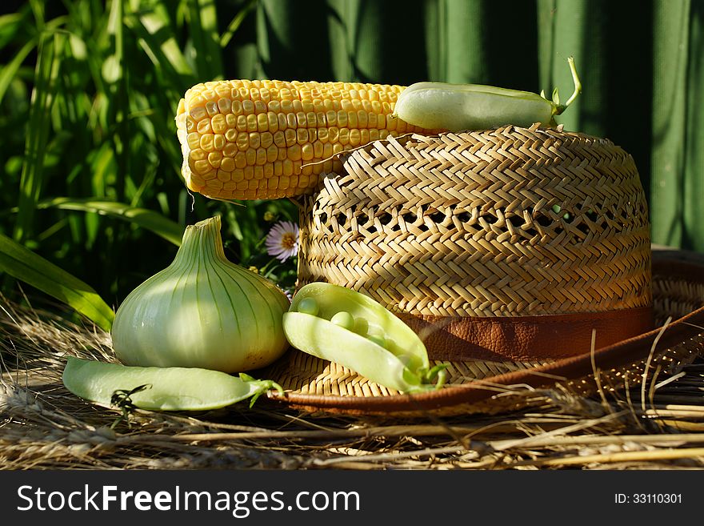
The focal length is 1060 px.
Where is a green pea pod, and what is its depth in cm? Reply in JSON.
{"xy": [160, 385], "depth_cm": 42.9}
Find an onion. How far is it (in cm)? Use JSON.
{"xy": [202, 312], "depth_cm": 44.2}
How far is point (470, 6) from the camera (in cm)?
62.6
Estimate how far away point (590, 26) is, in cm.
60.9
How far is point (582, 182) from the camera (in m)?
0.448
